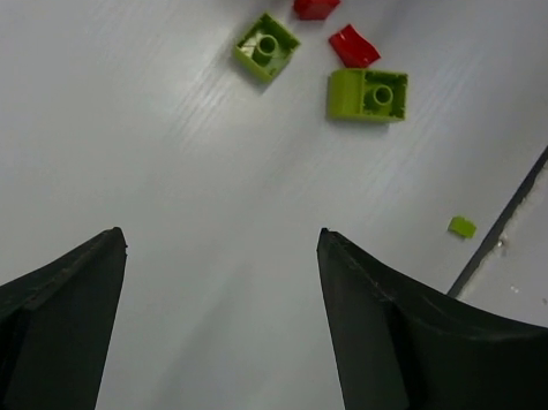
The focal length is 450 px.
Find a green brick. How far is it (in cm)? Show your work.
Location: (264, 50)
Endpoints: (247, 70), (284, 27)
Size in pixels = √((284 − 247)² + (70 − 27)²) = 57 px
Physical size ≈ 3.6 cm
Depth = focal length × physical size / size in pixels = 450 × 3.6 / 57 = 28.4 cm
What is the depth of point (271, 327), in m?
0.31
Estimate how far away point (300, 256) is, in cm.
31.1
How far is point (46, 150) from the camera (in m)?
0.29
